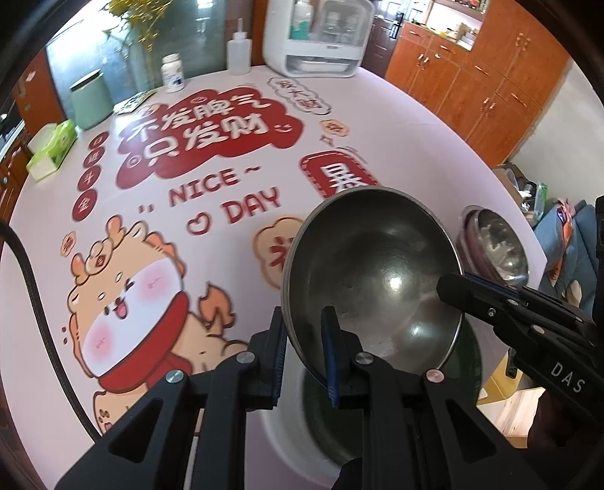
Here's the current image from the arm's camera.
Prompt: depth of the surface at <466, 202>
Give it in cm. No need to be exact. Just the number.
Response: 34

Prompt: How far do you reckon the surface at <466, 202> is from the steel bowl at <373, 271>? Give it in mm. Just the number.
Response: 346

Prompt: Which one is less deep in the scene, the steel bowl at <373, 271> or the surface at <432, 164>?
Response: steel bowl at <373, 271>

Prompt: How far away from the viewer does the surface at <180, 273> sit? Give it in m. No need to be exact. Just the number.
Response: 0.21

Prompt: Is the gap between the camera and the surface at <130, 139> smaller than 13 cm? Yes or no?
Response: no

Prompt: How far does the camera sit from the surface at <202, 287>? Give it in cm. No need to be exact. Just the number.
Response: 21

